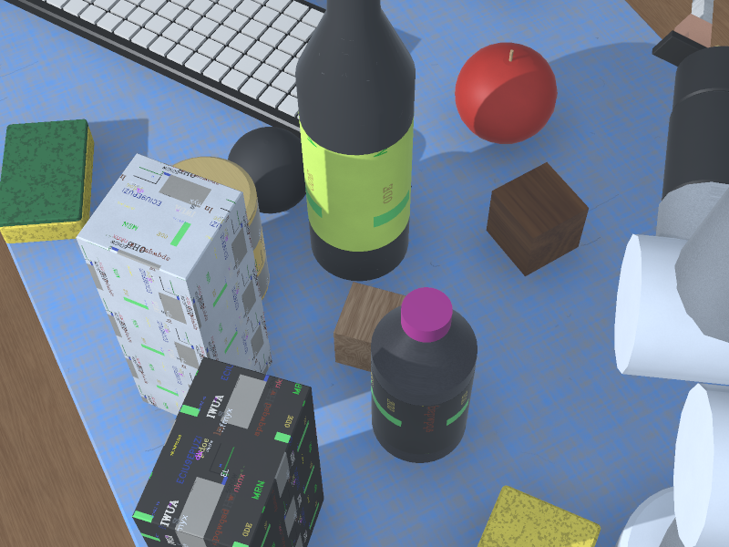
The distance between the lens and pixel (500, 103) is 32.8 in.
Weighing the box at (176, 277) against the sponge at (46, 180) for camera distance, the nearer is the box.
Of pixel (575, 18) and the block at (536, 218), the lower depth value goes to the block at (536, 218).
